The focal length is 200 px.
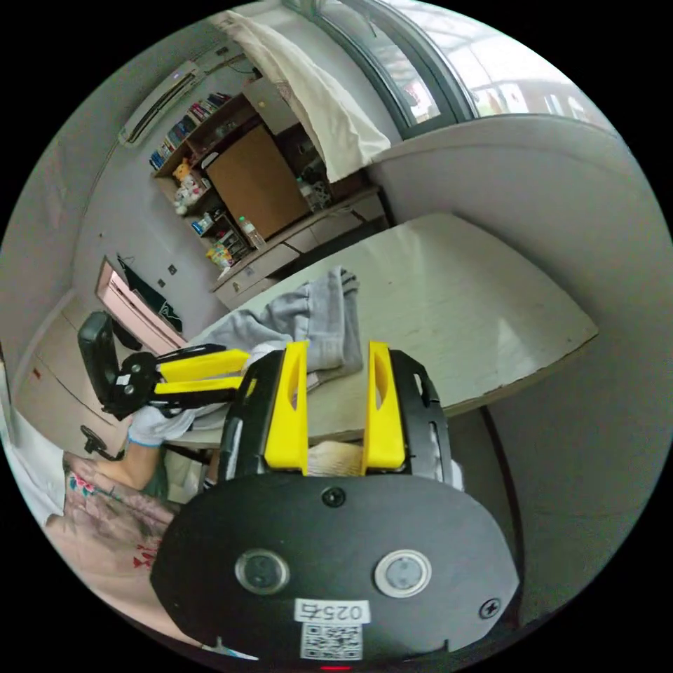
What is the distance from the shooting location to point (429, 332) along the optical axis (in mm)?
200

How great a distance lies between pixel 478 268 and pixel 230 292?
1567 millimetres

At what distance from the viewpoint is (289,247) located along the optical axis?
3.802 feet

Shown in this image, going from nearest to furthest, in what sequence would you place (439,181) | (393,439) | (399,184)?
(393,439) → (439,181) → (399,184)

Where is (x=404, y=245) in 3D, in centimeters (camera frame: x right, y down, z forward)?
(13.0, -19.3, 34.5)

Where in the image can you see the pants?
[316, 320]

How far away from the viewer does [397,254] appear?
13.14 inches

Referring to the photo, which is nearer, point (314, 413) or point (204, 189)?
point (314, 413)

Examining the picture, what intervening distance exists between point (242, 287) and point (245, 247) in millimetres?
444

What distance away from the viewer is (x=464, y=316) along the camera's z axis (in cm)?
18.9

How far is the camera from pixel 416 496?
0.04 meters

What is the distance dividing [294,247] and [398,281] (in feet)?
3.57

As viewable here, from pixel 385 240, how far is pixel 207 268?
6.802 feet

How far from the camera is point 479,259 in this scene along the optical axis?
0.23 metres

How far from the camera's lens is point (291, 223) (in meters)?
1.21

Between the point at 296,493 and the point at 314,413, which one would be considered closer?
the point at 296,493

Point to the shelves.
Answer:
(211,148)

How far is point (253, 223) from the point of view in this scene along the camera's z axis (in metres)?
1.16

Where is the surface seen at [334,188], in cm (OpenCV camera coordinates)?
(-2.9, -103.4, 106.8)
